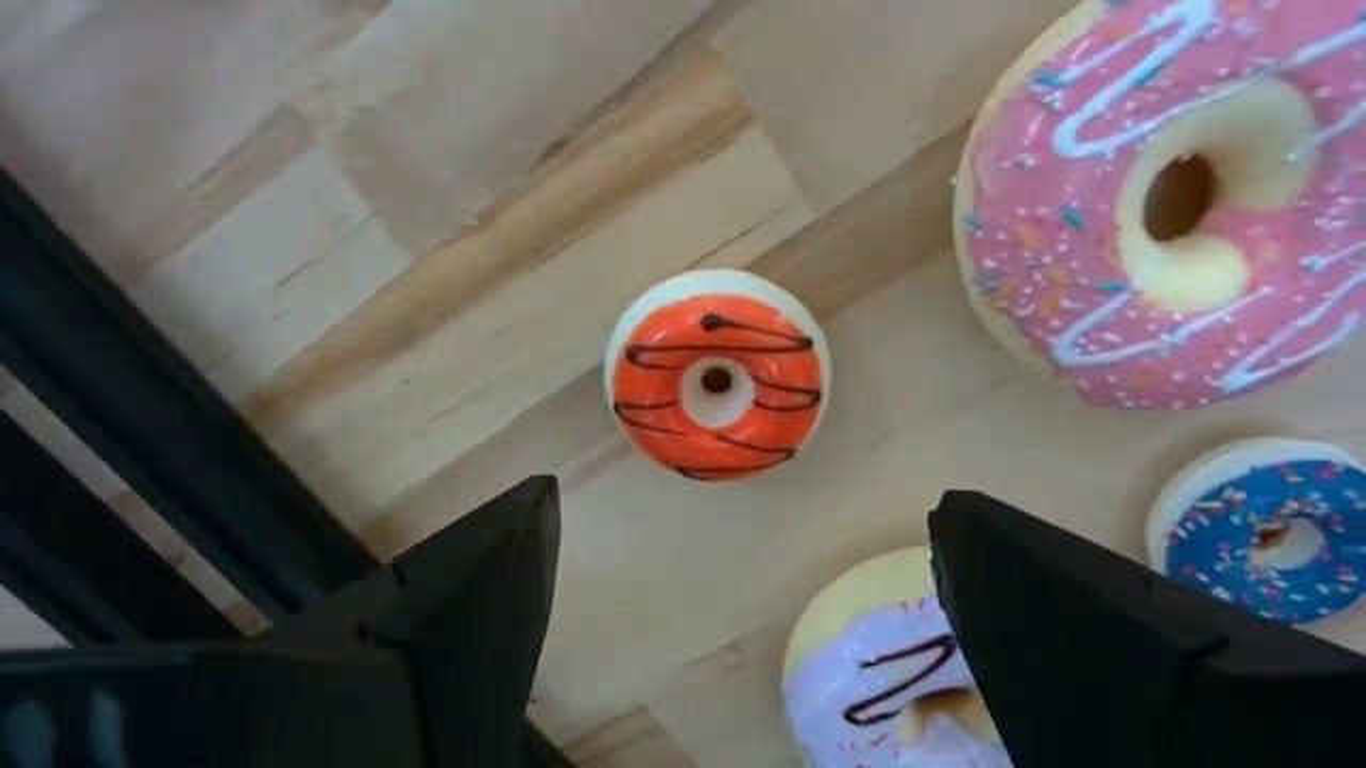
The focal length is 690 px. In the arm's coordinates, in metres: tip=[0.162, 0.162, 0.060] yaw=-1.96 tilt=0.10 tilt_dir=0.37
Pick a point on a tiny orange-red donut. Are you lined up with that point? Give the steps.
Tiny orange-red donut: pixel (716, 385)
Where the gripper would land: (749, 425)
Error right in the image: about -0.007 m
Error up in the image: about 0.008 m
Image right, in the arm's axes = (cos(yaw), sin(yaw)) = (cos(-1.96), sin(-1.96)) = (-0.379, -0.925)
Image up, in the arm's axes = (-sin(yaw), cos(yaw)) = (0.925, -0.379)
Move = error right * image right + error up * image up = -0.007 * (-0.379, -0.925) + 0.008 * (0.925, -0.379) = (0.010, 0.003) m
Goal = tip + move = (0.162, 0.162) + (0.010, 0.003) = (0.172, 0.165) m
Length of the move = sqrt(0.010^2 + 0.003^2) = 0.010 m
Lined up (within 0.02 m)? 0.010 < 0.02, so yes
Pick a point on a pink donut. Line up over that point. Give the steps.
Pink donut: pixel (1164, 203)
Where the gripper would land: (749, 425)
Error right in the image: about 0.084 m
Error up in the image: about 0.046 m
Image right, in the arm's axes = (cos(yaw), sin(yaw)) = (cos(-1.96), sin(-1.96)) = (-0.379, -0.925)
Image up, in the arm's axes = (-sin(yaw), cos(yaw)) = (0.925, -0.379)
Move = error right * image right + error up * image up = 0.084 * (-0.379, -0.925) + 0.046 * (0.925, -0.379) = (0.011, -0.095) m
Goal = tip + move = (0.162, 0.162) + (0.011, -0.095) = (0.173, 0.067) m
Length of the move = sqrt(0.011^2 + (-0.095)^2) = 0.096 m
Already lined up (within 0.02 m)? 0.096 >= 0.02, so no
